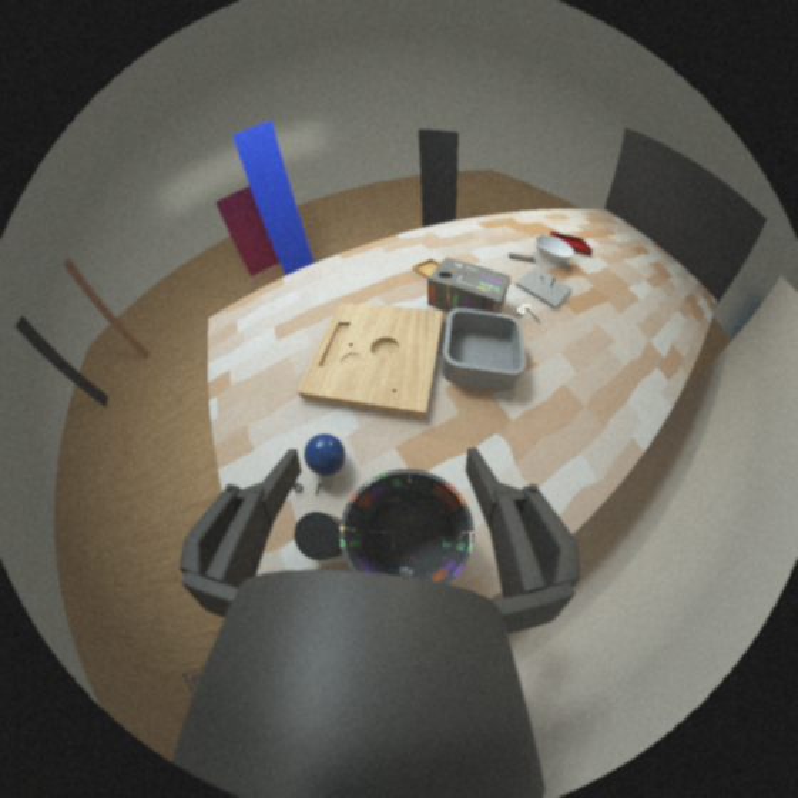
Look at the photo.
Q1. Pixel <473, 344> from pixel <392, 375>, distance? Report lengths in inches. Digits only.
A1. 6.2

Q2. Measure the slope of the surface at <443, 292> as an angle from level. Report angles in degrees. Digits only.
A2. 90

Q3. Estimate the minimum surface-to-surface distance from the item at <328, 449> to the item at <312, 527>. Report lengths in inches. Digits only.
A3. 1.9

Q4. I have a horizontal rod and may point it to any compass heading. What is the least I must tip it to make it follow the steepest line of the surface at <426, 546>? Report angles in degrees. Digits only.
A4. 0

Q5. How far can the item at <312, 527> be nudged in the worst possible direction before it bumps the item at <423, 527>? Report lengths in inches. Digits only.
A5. 0.6

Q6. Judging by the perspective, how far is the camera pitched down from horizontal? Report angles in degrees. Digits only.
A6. 60

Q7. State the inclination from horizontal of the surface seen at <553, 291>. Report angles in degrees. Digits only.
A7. 1

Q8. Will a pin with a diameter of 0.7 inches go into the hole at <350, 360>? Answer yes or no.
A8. yes

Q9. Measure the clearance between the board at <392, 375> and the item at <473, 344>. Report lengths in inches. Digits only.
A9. 0.4

